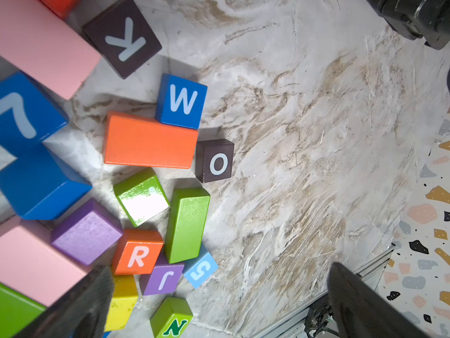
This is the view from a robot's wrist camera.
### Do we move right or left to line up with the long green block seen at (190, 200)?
left

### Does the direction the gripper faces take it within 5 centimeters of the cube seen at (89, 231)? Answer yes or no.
no

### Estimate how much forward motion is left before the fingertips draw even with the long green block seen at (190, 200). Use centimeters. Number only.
7.9

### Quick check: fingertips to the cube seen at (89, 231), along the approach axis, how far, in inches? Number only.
1.7

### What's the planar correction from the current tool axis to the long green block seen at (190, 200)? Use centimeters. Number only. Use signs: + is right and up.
-2.4, -2.4

